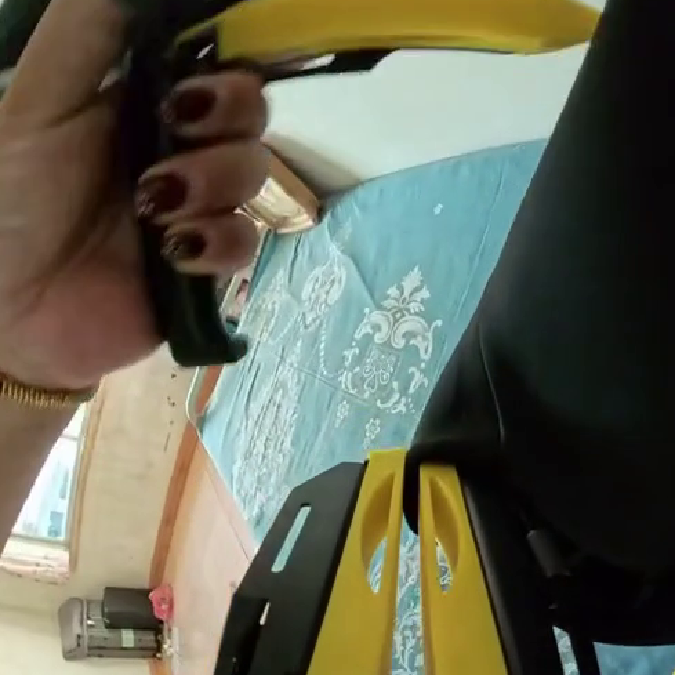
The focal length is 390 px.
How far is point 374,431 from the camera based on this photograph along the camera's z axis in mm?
605

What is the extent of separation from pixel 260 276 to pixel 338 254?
0.563 metres

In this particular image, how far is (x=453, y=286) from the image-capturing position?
2.004 ft

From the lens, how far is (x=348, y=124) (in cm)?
87.0

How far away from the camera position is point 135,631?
2.547m

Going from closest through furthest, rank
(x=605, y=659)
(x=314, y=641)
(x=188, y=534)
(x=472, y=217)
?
(x=314, y=641) → (x=605, y=659) → (x=472, y=217) → (x=188, y=534)

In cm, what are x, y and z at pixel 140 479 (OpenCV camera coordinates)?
(-169.5, 105.1, 294.4)

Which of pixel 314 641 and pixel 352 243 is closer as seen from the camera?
pixel 314 641

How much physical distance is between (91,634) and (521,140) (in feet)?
13.592

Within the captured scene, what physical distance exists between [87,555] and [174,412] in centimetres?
151.5

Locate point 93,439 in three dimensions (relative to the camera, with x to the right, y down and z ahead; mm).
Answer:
(-1969, 650, 2770)

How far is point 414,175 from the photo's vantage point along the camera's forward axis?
0.891m

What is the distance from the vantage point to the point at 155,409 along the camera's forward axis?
2.984 metres

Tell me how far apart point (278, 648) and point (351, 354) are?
0.702m

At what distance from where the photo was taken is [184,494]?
3122 mm

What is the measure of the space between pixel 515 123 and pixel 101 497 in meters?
3.529

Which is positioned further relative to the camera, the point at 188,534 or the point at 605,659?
the point at 188,534

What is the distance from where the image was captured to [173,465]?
307.3 cm

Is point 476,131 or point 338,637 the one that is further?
point 476,131

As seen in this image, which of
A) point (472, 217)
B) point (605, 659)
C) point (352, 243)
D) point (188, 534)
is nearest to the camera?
point (605, 659)

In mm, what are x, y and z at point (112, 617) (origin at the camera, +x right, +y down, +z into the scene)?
(-2084, 2140, 2490)

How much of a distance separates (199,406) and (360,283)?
2.932ft

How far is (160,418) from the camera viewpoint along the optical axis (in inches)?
118.62
